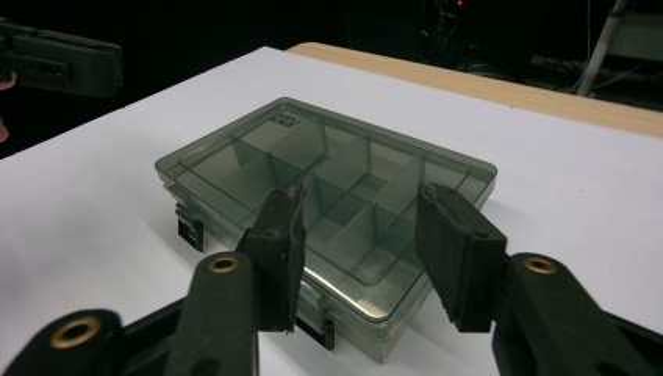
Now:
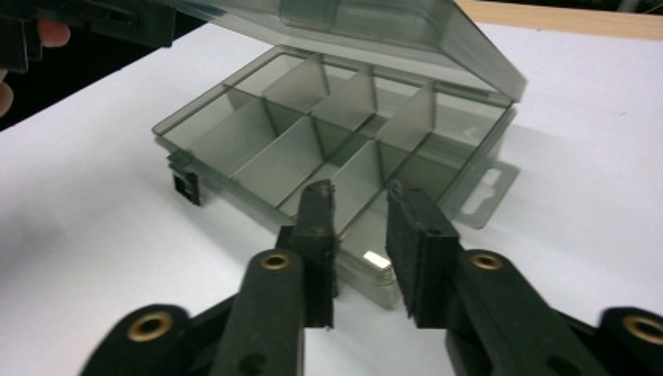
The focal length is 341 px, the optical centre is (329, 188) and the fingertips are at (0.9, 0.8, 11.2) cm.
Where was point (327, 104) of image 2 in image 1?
[328, 166]
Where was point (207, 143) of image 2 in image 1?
[213, 192]
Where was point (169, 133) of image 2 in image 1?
[175, 178]
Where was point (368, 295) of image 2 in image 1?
[362, 349]
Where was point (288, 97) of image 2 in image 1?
[290, 154]
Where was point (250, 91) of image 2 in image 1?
[257, 146]
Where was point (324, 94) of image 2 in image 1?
[323, 153]
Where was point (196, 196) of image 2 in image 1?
[200, 243]
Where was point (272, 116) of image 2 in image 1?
[276, 173]
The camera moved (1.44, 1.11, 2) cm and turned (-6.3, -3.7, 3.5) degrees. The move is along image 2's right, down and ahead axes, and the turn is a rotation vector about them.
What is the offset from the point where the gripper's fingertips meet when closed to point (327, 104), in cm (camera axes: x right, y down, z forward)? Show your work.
In image 1: (328, 166)
Lens distortion: small
Corrected for the turn = (328, 166) rotated by (6.3, 3.7, -3.5) degrees = (348, 127)
Shift in y = 127 - 104 = 23 px
Pixels from centre = 127 - 188 = -61 px
Depth = (focal length × move down - pixels from centre × move ahead) / shift = (341 × 1.11 - (-61) × 2) / 23 = (378.51 - (-122)) / 23 = 500.51 / 23 = 21.8 cm
Right of the camera = (x - centre x) × depth / focal length = (327 - 329) × 21.8 / 341 = -0.1 cm
Down from the camera = (y - centre y) × depth / focal length = (104 - 188) × 21.8 / 341 = -5.4 cm
From the fingertips = (right, down, depth) - fingertips = (-0.1, -5.4, 21.8) - (0.9, 0.8, 11.2) = (-1.0, -6.2, 10.6) cm
Between the fingers? no
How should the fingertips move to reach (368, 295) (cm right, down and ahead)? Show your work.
In image 1: (362, 349)
Lens distortion: small
Corrected for the turn = (362, 349) rotated by (6.3, 3.7, -3.5) degrees = (391, 304)
Shift in x = 391 - 368 = 23 px
Pixels from centre = 391 - 329 = 62 px
Depth = (focal length × move right - pixels from centre × move ahead) / shift = (341 × 1.44 - 62 × 2) / 23 = (491.04 - 124) / 23 = 367.04 / 23 = 16.0 cm
Right of the camera = (x - centre x) × depth / focal length = (368 - 329) × 16.0 / 341 = 1.8 cm
Down from the camera = (y - centre y) × depth / focal length = (295 - 188) × 16.0 / 341 = 5.0 cm
From the fingertips = (right, down, depth) - fingertips = (1.8, 5.0, 16.0) - (0.9, 0.8, 11.2) = (0.9, 4.2, 4.8) cm
Between the fingers? no
